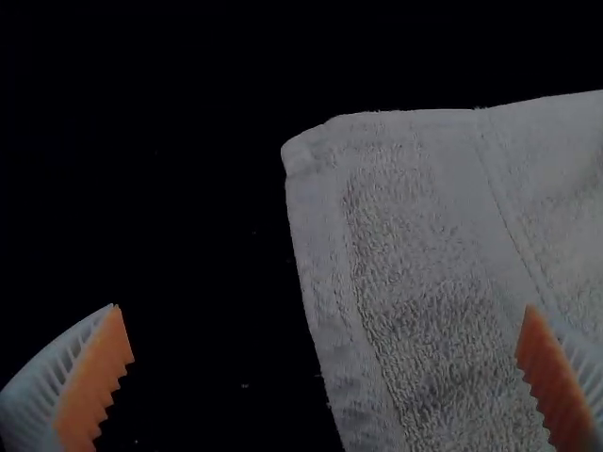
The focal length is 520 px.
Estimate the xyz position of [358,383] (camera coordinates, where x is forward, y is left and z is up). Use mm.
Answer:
(158, -9, -47)

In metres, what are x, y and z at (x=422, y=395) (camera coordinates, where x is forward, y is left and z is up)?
(0.158, -0.030, -0.052)

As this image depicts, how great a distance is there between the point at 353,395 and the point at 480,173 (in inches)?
3.92

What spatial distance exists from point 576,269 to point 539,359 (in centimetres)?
8.5

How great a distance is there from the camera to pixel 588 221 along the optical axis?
190 millimetres

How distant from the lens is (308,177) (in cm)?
18.8

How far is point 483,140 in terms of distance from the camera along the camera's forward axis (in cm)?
20.4

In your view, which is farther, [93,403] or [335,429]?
[335,429]

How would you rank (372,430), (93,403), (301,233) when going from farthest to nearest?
(301,233) → (372,430) → (93,403)

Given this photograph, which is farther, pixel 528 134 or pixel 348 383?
pixel 528 134

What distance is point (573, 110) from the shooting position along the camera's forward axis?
21.4cm

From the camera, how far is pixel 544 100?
0.217 m

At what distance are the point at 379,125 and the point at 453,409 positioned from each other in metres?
0.110

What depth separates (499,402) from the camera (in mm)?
157

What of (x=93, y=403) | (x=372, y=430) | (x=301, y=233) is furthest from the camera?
(x=301, y=233)

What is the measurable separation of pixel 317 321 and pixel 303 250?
2.5 cm

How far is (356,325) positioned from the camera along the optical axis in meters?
0.167

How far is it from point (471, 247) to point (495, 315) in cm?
2.7

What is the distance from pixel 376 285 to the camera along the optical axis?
17.4cm

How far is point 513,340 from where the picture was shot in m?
0.168

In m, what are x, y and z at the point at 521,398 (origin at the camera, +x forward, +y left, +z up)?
(0.158, -0.066, -0.056)

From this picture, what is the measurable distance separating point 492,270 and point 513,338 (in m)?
0.026

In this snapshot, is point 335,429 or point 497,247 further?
point 497,247
